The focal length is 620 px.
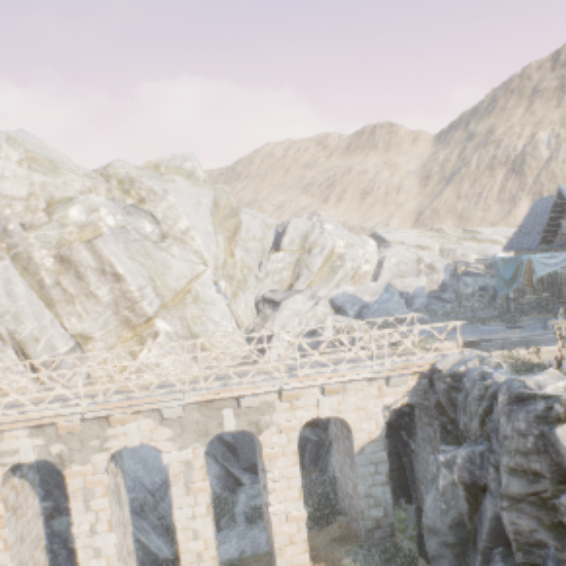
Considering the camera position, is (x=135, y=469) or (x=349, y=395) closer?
(x=349, y=395)

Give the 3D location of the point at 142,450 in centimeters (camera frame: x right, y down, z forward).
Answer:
(-679, 833, 3072)

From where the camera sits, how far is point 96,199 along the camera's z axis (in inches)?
1471

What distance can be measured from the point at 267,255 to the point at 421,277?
1055cm

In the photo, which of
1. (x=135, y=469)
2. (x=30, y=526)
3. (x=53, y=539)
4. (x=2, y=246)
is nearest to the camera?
(x=30, y=526)

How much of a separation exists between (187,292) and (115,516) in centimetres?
1883

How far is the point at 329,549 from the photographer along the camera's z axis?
21260 millimetres

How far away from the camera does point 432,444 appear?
21.4 meters

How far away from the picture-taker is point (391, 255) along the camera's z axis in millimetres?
44031

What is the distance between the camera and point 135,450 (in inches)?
1196

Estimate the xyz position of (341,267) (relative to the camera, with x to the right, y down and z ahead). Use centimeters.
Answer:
(396, -89, 4092)

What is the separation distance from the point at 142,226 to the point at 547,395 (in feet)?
95.3

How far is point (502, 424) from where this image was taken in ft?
49.3

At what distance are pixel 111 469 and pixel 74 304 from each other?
15.6 metres

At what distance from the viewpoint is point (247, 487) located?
2987 centimetres

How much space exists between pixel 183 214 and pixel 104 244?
6.48 m

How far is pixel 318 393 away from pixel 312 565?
20.1ft

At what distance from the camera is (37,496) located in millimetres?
22507

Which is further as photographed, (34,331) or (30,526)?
(34,331)

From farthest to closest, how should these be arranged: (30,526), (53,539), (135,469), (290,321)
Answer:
(290,321)
(135,469)
(53,539)
(30,526)

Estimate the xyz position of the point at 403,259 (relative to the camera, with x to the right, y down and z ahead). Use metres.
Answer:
(8.76, -1.54, 44.26)

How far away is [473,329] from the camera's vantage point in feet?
93.0
